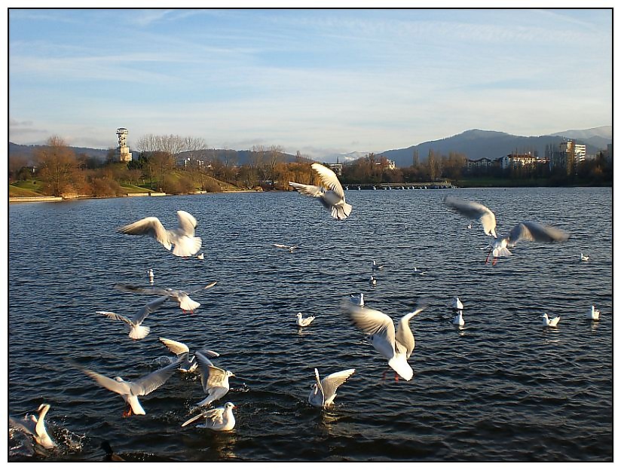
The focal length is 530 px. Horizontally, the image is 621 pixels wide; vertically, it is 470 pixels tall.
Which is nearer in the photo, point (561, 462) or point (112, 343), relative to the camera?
point (561, 462)

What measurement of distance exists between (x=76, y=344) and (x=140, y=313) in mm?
4211

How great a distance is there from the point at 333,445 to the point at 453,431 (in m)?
2.71

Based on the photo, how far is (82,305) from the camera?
21812mm

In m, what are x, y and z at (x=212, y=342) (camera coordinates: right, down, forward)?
(-3.13, 3.42, 16.98)

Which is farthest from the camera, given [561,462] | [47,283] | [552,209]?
[552,209]

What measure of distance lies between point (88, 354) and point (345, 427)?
873cm

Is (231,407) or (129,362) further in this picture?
(129,362)

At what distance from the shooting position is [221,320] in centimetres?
1920

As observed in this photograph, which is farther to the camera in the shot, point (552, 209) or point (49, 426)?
point (552, 209)

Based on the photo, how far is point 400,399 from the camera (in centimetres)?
1325

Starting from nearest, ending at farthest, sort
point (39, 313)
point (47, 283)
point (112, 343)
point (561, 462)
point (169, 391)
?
point (561, 462)
point (169, 391)
point (112, 343)
point (39, 313)
point (47, 283)

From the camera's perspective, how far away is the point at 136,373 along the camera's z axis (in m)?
14.7

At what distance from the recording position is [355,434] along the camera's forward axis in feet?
38.2

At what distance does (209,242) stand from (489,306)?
951 inches

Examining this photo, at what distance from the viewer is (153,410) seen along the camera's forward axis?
1280cm

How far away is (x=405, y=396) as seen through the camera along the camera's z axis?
13.4 m

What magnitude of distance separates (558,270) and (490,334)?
11.5 m

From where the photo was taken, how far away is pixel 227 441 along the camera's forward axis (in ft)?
37.7

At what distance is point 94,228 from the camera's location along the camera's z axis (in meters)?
50.8

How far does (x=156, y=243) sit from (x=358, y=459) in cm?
3125

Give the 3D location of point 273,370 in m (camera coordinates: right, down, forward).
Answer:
(-1.04, 3.77, 14.90)

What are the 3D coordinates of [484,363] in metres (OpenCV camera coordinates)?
(4.89, 3.62, 15.03)
